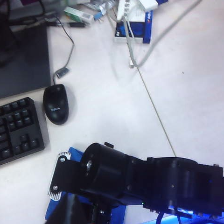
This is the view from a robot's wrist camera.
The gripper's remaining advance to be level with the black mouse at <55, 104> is 0.392 meters.
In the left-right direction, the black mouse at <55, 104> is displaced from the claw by 0.081 meters left.
